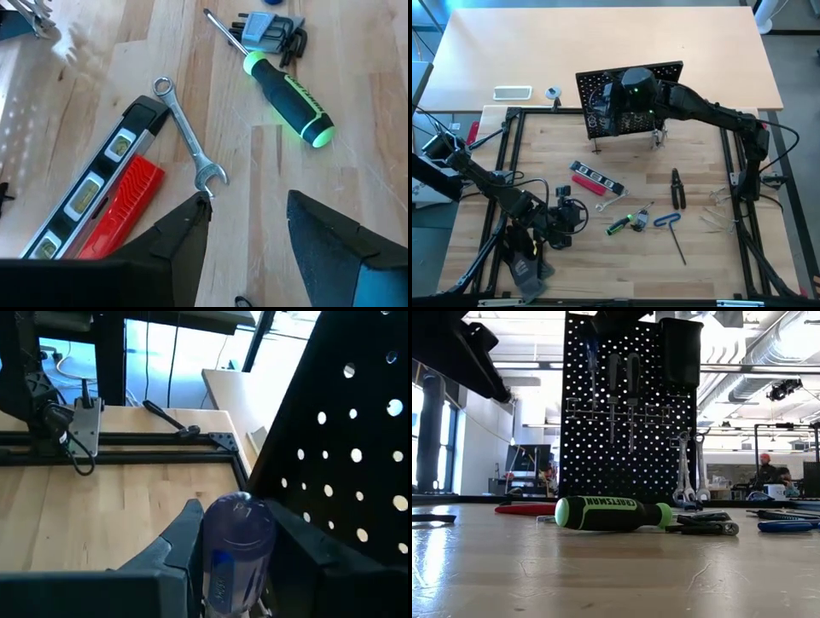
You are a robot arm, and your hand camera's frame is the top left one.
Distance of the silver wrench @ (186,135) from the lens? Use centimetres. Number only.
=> 26.6
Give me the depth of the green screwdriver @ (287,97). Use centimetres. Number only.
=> 22.2
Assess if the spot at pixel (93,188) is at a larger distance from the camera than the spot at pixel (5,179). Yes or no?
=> No.
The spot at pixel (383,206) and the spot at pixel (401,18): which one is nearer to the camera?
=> spot at pixel (383,206)
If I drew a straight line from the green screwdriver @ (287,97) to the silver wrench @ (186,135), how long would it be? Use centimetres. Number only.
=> 10.0
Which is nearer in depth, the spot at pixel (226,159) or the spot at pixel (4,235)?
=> spot at pixel (226,159)
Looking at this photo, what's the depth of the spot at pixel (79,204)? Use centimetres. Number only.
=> 26.2
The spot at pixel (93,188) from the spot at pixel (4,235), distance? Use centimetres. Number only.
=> 11.6
